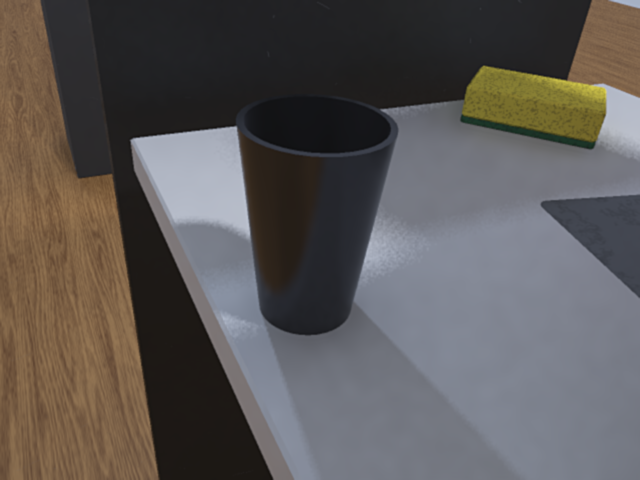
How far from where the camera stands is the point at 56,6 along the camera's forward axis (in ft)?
4.814

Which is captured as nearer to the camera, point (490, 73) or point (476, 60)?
point (490, 73)

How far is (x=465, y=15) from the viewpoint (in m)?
0.576

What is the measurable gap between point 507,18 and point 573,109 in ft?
0.624

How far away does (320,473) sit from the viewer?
0.204 m

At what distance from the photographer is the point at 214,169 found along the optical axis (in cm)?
39.7

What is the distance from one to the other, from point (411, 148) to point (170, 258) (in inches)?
10.73

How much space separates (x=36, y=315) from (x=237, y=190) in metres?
1.034

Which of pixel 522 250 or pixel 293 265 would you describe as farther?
pixel 522 250

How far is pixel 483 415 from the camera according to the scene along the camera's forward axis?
0.759ft

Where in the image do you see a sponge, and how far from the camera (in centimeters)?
[535, 106], 47.3 centimeters

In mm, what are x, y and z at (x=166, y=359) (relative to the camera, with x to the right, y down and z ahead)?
(-175, 136, 644)

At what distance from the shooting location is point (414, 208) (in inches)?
14.58

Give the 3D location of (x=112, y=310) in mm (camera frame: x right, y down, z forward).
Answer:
(-460, 156, 1251)

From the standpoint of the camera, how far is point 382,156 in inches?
8.50

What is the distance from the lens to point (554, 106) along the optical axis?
0.467m

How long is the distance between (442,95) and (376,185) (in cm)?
43.1

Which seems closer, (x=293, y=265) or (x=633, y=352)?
(x=293, y=265)
